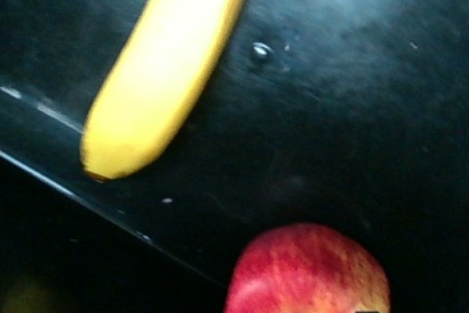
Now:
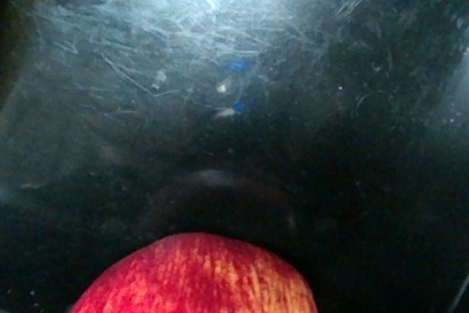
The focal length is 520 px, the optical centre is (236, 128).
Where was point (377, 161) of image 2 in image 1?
[441, 197]
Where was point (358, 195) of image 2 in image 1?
[425, 218]
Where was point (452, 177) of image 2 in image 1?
out of view
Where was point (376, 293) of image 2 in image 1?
[426, 282]
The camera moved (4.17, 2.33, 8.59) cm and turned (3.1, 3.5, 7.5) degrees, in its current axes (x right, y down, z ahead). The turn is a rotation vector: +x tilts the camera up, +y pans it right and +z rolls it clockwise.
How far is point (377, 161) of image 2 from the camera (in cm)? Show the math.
Match in image 1: (441, 197)
Lens distortion: small
Without the rotation = (441, 197) rotated by (-3.1, -3.5, -7.5) degrees = (415, 199)
Shift in x = 415 - 377 = 38 px
Pixels from centre = 415 - 236 = 179 px
Depth = (focal length * move right - pixels from centre * move ahead) / shift = (520 * 4.17 - 179 * 8.59) / 38 = (2168.4 - 1537.61) / 38 = 630.79 / 38 = 16.6 cm
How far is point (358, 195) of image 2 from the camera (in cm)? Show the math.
Match in image 1: (425, 218)
Lens distortion: small
Without the rotation = (425, 218) rotated by (-3.1, -3.5, -7.5) degrees = (403, 222)
Shift in x = 403 - 358 = 45 px
Pixels from centre = 403 - 236 = 167 px
Depth = (focal length * move right - pixels from centre * move ahead) / shift = (520 * 4.17 - 167 * 8.59) / 45 = (2168.4 - 1434.53) / 45 = 733.87 / 45 = 16.3 cm
